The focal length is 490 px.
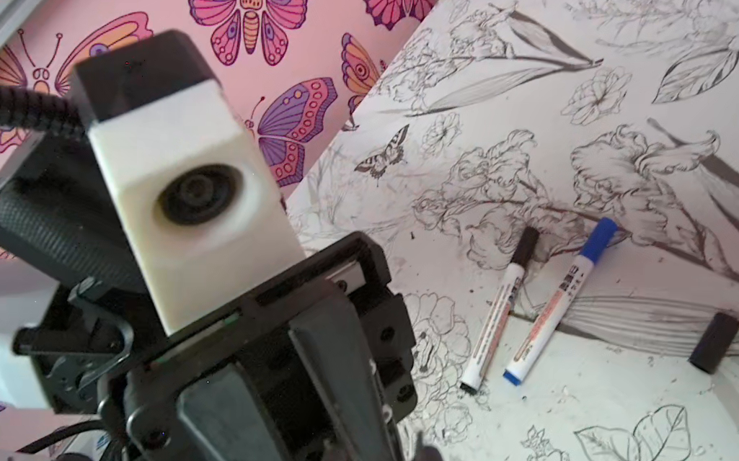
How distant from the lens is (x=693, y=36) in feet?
1.339

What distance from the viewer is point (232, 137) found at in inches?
4.10

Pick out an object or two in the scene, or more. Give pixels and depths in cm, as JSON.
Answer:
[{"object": "black cap", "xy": [716, 344], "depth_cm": 28.5}, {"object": "blue cap", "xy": [599, 239], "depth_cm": 36.2}]

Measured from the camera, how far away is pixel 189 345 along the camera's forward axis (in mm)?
157

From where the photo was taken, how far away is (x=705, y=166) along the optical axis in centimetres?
34.8

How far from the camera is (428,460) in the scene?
0.293 feet

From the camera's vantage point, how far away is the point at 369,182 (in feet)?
1.997

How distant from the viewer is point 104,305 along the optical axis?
0.752 feet

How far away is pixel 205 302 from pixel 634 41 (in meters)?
0.463

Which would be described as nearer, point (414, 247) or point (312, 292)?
point (312, 292)

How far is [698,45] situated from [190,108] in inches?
17.80

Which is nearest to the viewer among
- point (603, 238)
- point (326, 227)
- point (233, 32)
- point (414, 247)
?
point (603, 238)

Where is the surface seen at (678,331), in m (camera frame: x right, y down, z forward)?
(0.197, 0.060, 0.310)

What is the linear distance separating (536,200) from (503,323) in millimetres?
112

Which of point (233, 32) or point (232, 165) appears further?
point (233, 32)

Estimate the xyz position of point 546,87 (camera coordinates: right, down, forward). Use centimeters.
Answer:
(18.3, -13.9, 49.1)

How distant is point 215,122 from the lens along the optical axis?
10.5cm

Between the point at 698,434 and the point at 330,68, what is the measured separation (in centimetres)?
64.8
